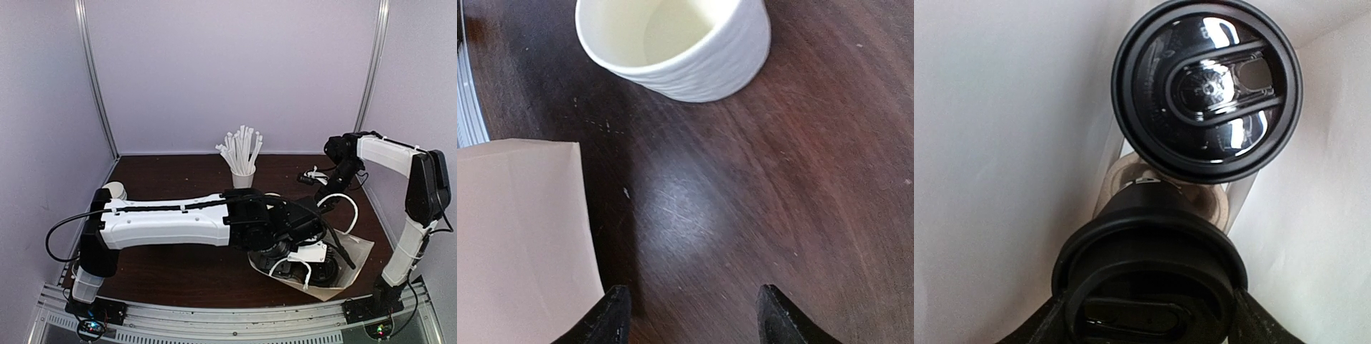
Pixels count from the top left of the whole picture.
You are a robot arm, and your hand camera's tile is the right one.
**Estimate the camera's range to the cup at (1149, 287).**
7.6 cm

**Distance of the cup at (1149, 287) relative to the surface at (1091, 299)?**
2.1 cm

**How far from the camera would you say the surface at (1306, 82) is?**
16.9 cm

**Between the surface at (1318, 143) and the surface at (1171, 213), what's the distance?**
16.9 cm

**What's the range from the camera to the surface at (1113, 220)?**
8.6 cm

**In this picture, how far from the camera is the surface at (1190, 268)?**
7.4 cm

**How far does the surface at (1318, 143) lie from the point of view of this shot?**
17.2 cm

